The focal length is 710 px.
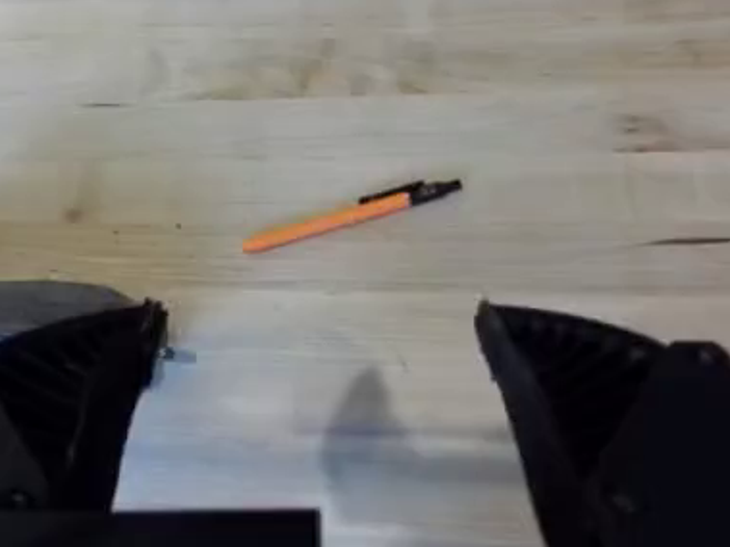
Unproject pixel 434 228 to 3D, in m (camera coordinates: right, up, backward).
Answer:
(0.043, 0.029, -0.450)

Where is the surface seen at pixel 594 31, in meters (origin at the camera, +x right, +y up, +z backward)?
(0.149, 0.159, -0.469)

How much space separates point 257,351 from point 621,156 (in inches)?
10.12

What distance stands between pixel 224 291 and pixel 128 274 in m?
0.070

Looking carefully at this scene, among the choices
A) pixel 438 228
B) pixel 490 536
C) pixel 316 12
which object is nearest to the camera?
pixel 490 536

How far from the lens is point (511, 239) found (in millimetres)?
442

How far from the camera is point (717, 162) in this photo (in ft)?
1.444

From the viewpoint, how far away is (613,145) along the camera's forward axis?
1.475 ft

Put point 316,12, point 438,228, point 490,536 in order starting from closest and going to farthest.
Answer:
point 490,536 → point 438,228 → point 316,12

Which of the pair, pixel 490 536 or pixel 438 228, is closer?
pixel 490 536

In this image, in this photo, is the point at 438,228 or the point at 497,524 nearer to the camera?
the point at 497,524

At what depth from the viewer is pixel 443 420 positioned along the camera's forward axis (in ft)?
1.387

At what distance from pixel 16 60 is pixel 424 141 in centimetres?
31.9

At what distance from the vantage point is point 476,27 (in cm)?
47.9

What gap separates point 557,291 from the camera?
1.418 feet

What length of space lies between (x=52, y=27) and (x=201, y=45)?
0.124 meters

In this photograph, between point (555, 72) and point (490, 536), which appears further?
point (555, 72)

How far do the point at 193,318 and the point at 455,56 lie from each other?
0.247 m

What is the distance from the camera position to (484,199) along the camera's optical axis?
0.450 m

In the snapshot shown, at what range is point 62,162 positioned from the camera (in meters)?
0.491

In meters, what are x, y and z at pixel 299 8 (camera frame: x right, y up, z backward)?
(-0.047, 0.191, -0.499)

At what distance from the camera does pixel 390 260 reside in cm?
44.8

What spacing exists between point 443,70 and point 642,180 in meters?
0.144
